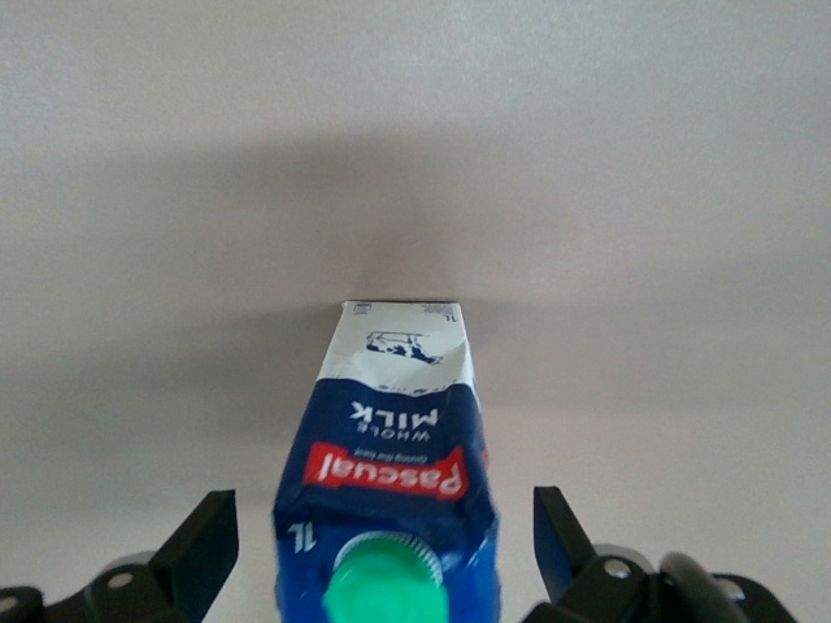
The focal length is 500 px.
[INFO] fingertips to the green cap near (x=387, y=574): 0.023 meters
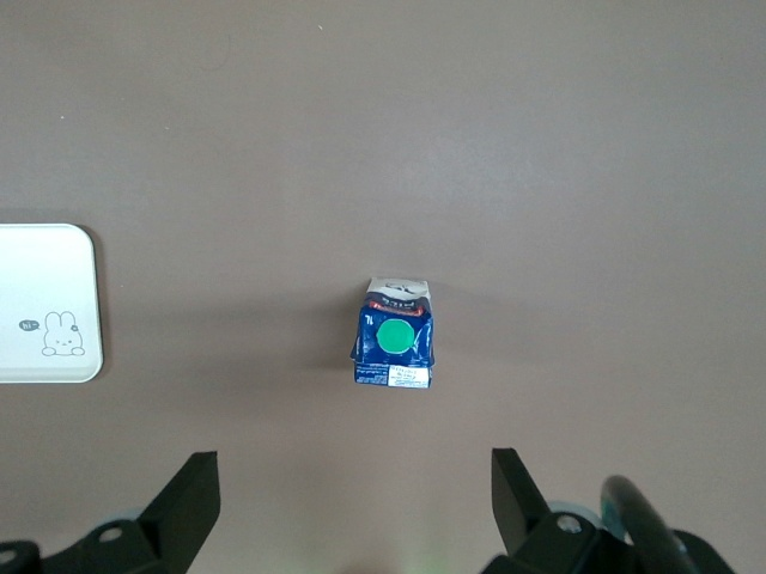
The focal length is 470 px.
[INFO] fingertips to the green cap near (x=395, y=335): 0.276 meters
